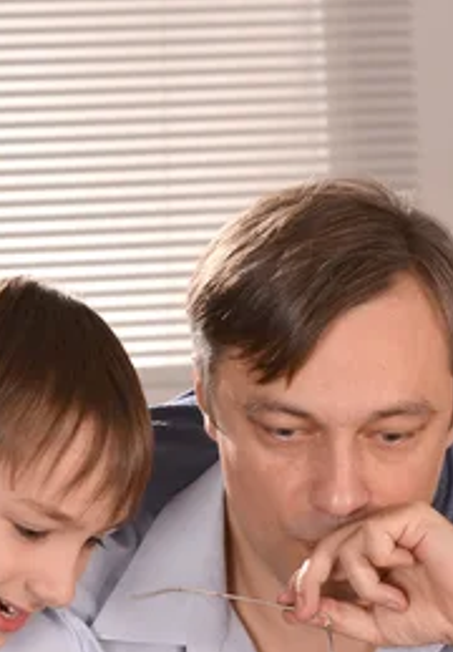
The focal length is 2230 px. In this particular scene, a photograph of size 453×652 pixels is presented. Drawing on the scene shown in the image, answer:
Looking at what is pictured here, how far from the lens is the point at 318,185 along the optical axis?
194 centimetres

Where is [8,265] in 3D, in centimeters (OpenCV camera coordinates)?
(-46, -13, 472)

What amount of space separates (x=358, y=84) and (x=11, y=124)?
28.9 inches

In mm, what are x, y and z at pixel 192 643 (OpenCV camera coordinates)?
(-28, 259, 1817)

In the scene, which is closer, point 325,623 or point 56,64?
point 325,623

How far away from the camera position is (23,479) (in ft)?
5.28

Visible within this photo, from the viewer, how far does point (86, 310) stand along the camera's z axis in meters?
1.69

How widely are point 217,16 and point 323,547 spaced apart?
319cm

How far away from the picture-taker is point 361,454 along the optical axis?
1.77 m

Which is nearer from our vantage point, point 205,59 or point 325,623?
point 325,623

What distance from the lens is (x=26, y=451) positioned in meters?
1.61

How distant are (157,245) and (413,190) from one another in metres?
0.56

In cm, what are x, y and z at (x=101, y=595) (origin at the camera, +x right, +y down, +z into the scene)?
(-10, 22, 184)

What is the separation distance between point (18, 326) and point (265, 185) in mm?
3187

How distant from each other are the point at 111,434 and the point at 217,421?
253mm

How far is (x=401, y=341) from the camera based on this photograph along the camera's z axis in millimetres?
1790

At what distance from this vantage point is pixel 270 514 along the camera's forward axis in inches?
71.7

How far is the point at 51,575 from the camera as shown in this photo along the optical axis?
163cm

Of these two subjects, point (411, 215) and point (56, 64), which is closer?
point (411, 215)

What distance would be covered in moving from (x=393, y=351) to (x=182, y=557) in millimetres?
258

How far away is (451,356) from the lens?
1.85m
